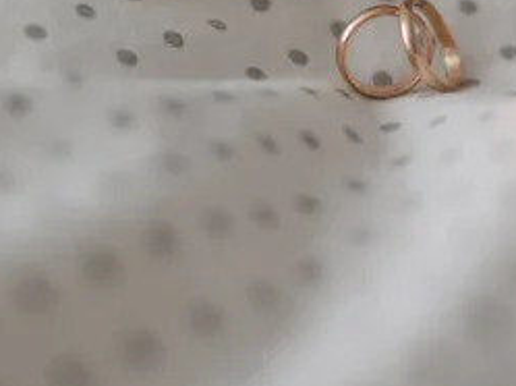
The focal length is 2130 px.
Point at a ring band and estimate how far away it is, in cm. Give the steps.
Location: (415, 63)
Edge pixels: (351, 88), (419, 13)
Apparent size = √((419 − 351)² + (88 − 13)²) = 101 px
Actual size ≈ 2.3 cm
Distance from the camera = focal length × actual size / apparent size = 2130 × 2.3 / 101 = 48.5 cm
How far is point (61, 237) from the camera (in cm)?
41.1
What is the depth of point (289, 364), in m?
0.407
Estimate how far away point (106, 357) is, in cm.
40.2
